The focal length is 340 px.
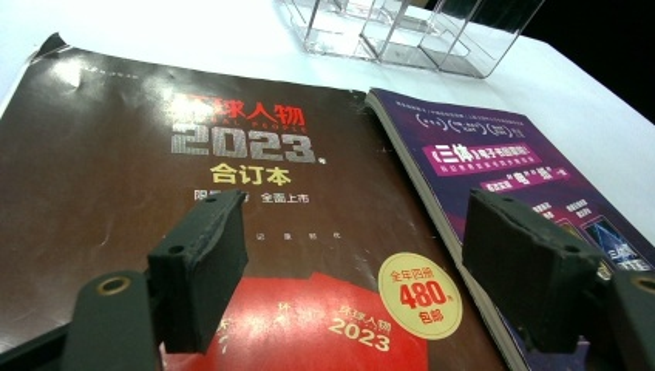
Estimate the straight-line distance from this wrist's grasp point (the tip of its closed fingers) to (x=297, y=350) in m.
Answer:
0.060

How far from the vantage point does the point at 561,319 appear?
0.070m

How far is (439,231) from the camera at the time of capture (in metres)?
0.186

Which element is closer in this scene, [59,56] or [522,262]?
[522,262]

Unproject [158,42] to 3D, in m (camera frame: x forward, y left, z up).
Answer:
(0.229, 0.116, 0.098)

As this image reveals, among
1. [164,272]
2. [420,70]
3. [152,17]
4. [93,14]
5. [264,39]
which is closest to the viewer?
[164,272]

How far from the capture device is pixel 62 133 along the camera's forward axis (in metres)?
0.153

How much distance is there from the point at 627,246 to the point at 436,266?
161 millimetres

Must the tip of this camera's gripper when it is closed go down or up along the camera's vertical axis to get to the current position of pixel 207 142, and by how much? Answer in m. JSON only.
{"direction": "up", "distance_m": 0.030}

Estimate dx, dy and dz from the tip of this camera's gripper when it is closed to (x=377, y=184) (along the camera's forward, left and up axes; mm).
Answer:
(91, -21, 8)

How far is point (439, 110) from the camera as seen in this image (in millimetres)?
268

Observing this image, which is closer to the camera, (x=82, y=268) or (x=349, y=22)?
(x=82, y=268)

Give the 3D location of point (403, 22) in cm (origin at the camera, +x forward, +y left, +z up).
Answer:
(42.8, -9.9, 20.9)

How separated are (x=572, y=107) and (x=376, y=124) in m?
0.356

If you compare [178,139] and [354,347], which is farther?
[178,139]

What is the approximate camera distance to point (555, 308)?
6.9cm

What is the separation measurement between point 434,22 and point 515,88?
13.0 cm

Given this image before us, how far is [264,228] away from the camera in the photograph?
0.514ft

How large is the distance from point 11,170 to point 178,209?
6.5 cm

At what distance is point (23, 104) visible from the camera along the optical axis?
0.512 ft

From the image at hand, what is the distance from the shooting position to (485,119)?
0.289 m

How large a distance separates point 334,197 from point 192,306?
0.414ft

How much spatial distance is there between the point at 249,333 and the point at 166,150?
9.8cm

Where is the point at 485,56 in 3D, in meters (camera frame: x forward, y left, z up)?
(0.363, -0.173, 0.141)

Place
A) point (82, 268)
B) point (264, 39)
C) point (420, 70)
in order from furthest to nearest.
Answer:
point (420, 70), point (264, 39), point (82, 268)

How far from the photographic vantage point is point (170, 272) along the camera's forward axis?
0.062 m

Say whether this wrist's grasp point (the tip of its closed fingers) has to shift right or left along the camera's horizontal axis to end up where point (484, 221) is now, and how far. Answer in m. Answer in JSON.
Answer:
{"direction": "right", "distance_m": 0.033}
